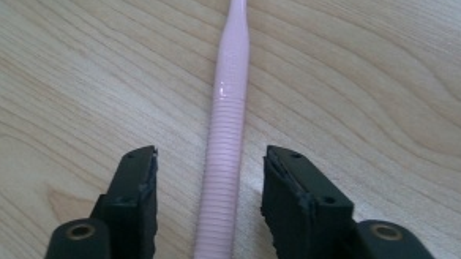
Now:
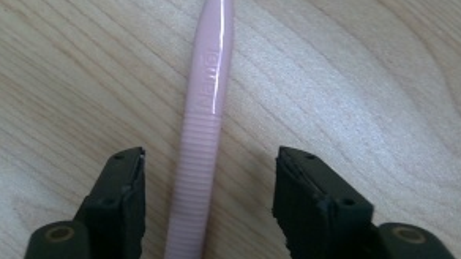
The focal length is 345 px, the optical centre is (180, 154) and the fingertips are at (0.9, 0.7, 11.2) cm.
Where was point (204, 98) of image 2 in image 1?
[229, 87]
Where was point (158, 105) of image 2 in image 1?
[188, 106]
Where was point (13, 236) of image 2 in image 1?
[44, 228]
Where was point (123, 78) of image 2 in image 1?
[159, 88]
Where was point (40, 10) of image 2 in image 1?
[96, 48]
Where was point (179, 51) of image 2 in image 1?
[205, 67]
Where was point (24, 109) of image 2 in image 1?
[72, 116]
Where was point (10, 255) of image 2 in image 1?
[37, 249]
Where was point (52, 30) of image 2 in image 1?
[104, 60]
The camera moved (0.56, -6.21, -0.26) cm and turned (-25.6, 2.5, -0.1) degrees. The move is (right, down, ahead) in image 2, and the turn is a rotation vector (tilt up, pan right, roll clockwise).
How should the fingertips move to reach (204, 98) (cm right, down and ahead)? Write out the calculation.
Match in image 1: (229, 87)
Lens distortion: small
Corrected for the turn = (229, 87) rotated by (25.6, -2.5, 0.1) degrees = (223, -101)
Parallax in y = -101 - 98 = -199 px
Pixels from centre = -101 - 154 = -255 px
Depth = (focal length * move down - pixels from centre * move ahead) / parallax = (345 * (-6.21) - (-255) * (-0.26)) / (-199) = (-2142.45 - 66.3) / (-199) = -2208.75 / (-199) = 11.1 cm
Right of the camera = (x - centre x) * depth / focal length = (204 - 180) * 11.1 / 345 = 0.8 cm
Down from the camera = (y - centre y) * depth / focal length = (98 - 154) * 11.1 / 345 = -1.8 cm
Offset = (right, down, depth) - fingertips = (0.8, -1.8, 11.1) - (0.9, 0.7, 11.2) = (-0.1, -2.5, -0.1) cm
Between the fingers? no
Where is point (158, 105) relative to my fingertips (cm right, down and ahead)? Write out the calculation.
Match in image 1: (188, 106)
Lens distortion: small
Corrected for the turn = (188, 106) rotated by (25.6, -2.5, 0.1) degrees = (173, -75)
Parallax in y = -75 - 105 = -180 px
Pixels from centre = -75 - 154 = -229 px
Depth = (focal length * move down - pixels from centre * move ahead) / parallax = (345 * (-6.21) - (-229) * (-0.26)) / (-180) = (-2142.45 - 59.54) / (-180) = -2201.99 / (-180) = 12.2 cm
Right of the camera = (x - centre x) * depth / focal length = (158 - 180) * 12.2 / 345 = -0.8 cm
Down from the camera = (y - centre y) * depth / focal length = (105 - 154) * 12.2 / 345 = -1.7 cm
Offset = (right, down, depth) - fingertips = (-0.8, -1.7, 12.2) - (0.9, 0.7, 11.2) = (-1.7, -2.4, 1.0) cm
Between the fingers? no
